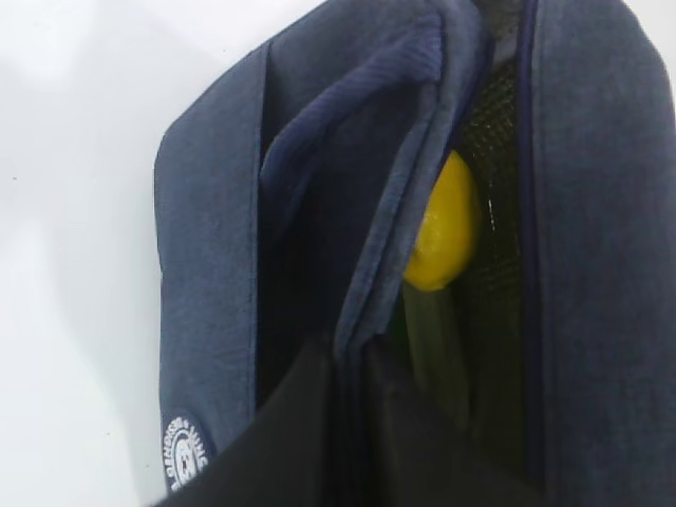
distance from the point at (148, 317) to the point at (281, 416) (centimeters) ... 15.3
the point at (376, 351) depth (centimeters) ... 10.2
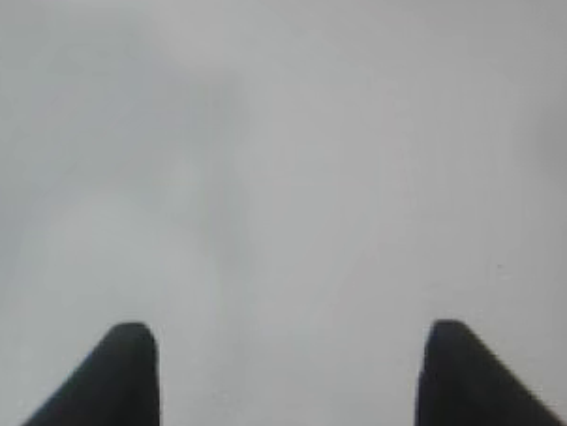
distance from the point at (507, 413) to the point at (434, 4) (centimeters) ... 24.9
the point at (434, 4) depth (centimeters) ... 32.4
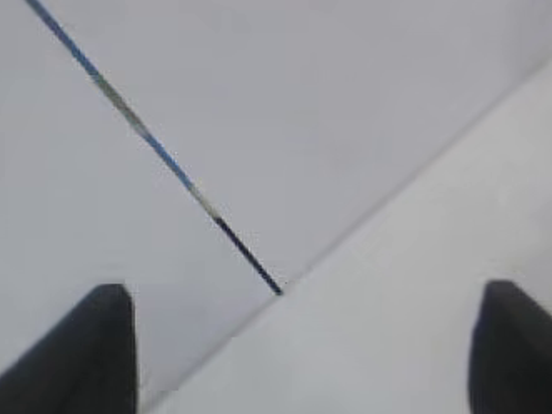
distance from the point at (284, 281) to the point at (319, 111) (centimeters) ... 11.0
the point at (284, 281) depth (centimeters) ... 49.9
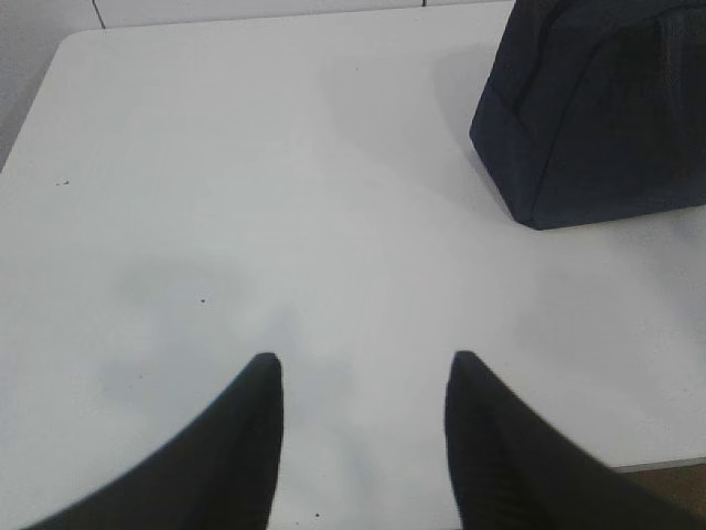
distance from the point at (672, 425) to the point at (513, 462) (centimeters) ... 28.5
the point at (3, 417) depth (centimeters) ... 31.1
